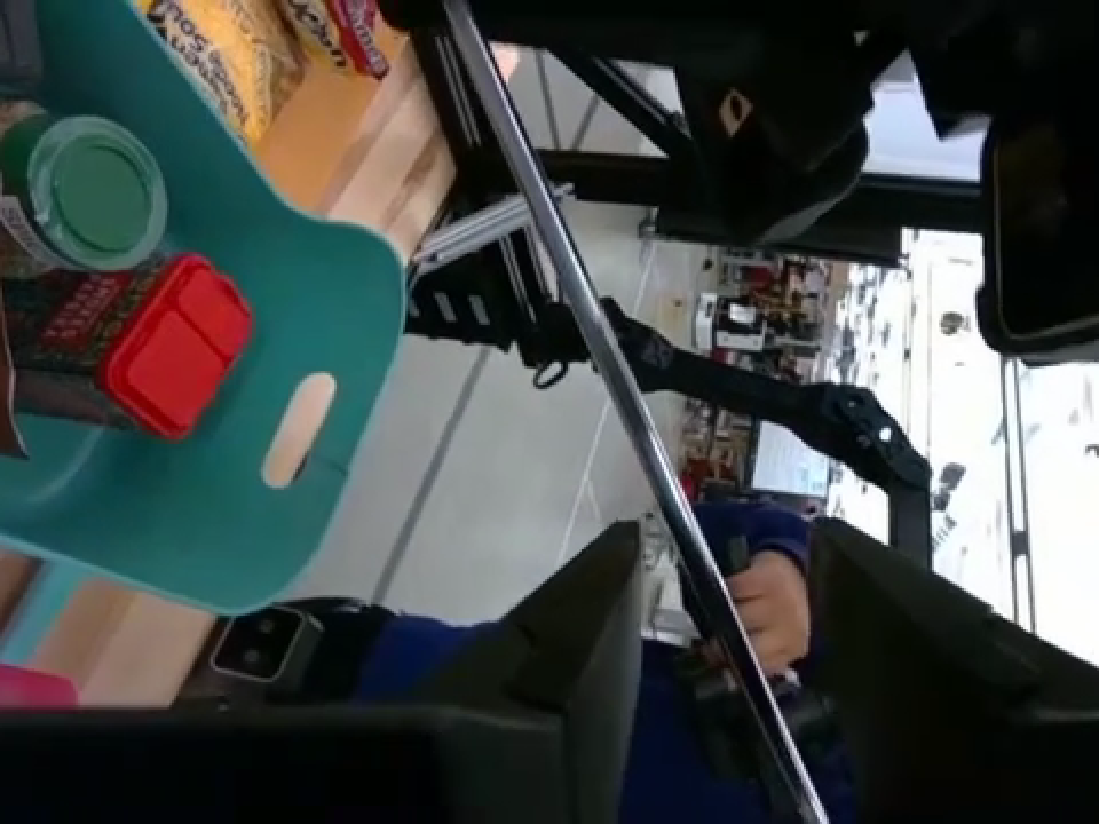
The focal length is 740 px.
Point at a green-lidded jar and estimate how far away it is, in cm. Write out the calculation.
Location: (83, 204)
Opposite edges: (76, 116), (85, 269)
Size in the image = sqrt((85 - 76)^2 + (269 - 116)^2) = 153 px
Actual size ≈ 4.3 cm
Distance = focal length * actual size / size in the image = 740 * 4.3 / 153 = 20.8 cm
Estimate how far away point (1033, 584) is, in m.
3.680
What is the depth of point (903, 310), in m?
4.718
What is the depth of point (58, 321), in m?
0.277
